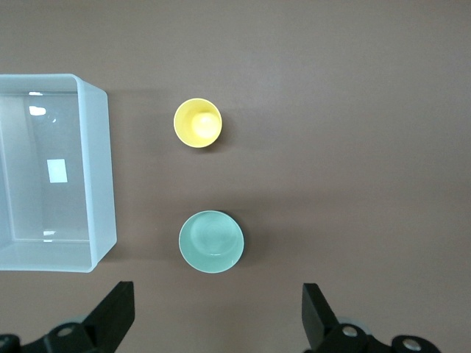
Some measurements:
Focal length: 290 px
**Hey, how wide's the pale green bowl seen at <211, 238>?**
12.1 cm.

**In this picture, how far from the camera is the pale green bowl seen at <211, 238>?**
56.8 cm.

